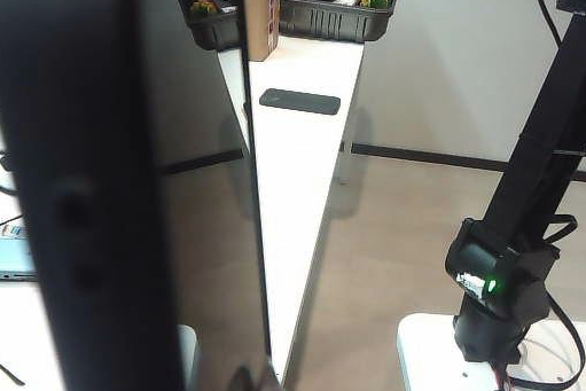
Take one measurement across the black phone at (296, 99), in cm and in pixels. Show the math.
Actual span ≈ 16.3 cm
Endpoints: (262, 95), (338, 106)
Apparent span = √((338 - 262)² + (106 - 95)²) = 77 px
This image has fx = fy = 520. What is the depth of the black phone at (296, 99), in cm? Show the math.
Distance = focal length × actual span / apparent span = 520 × 16.3 / 77 = 110.1 cm
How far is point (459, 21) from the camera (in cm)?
201.9
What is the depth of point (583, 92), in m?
0.385
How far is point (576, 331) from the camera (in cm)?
55.0
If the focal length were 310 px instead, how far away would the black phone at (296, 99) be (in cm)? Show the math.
Distance = focal length × actual span / apparent span = 310 × 16.3 / 77 = 65.6 cm
